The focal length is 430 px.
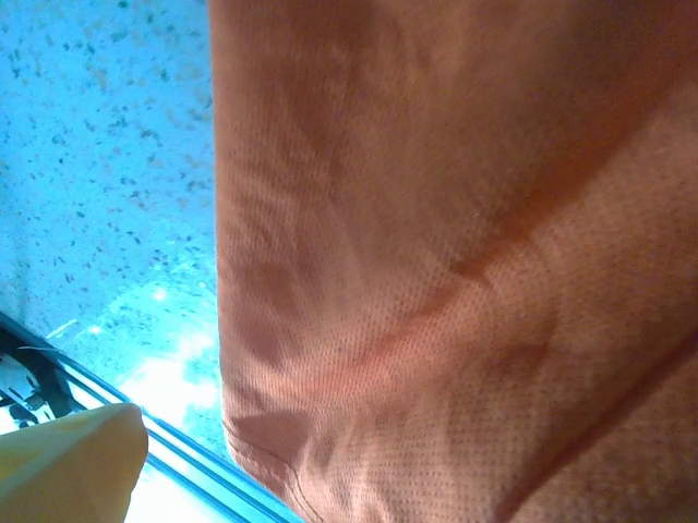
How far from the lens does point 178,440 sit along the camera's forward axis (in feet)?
0.70

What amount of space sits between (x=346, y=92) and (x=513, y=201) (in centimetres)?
3.7

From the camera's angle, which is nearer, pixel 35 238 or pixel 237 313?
pixel 237 313

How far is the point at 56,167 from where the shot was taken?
0.15 m

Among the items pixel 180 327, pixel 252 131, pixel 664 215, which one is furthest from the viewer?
pixel 180 327

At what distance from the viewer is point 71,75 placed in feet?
0.39

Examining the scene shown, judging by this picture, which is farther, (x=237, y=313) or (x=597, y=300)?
(x=237, y=313)

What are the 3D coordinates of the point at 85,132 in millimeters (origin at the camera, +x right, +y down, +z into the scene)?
(-80, -40, 128)

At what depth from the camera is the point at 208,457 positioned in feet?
0.67

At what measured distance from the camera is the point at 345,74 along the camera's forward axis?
7.9 cm

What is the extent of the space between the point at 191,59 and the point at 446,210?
67mm

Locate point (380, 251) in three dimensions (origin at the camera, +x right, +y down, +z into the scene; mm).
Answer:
(6, -3, 94)

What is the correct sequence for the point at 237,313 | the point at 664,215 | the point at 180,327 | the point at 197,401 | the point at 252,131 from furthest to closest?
the point at 197,401 > the point at 180,327 > the point at 237,313 > the point at 252,131 > the point at 664,215

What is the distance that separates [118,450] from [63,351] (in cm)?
18.8

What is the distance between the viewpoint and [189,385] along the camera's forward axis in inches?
6.99

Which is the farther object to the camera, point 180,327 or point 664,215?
point 180,327

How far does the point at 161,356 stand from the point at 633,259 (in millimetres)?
169

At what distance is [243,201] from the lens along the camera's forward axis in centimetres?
10.2

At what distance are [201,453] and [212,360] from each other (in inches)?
3.11

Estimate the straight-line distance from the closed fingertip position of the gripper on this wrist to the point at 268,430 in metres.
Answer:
0.05

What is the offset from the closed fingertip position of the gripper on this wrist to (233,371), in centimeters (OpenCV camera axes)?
(-3.7, -0.2, 3.8)

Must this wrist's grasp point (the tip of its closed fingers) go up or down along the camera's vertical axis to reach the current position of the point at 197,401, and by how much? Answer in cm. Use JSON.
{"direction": "down", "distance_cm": 2.3}

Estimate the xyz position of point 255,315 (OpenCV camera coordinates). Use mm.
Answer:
(-26, 14, 117)

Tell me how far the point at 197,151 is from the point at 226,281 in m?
0.04

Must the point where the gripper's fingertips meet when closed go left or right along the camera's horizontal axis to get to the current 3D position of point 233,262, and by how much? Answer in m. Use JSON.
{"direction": "left", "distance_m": 0.032}

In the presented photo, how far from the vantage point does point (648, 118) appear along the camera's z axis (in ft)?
0.20

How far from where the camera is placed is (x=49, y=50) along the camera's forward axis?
0.386ft
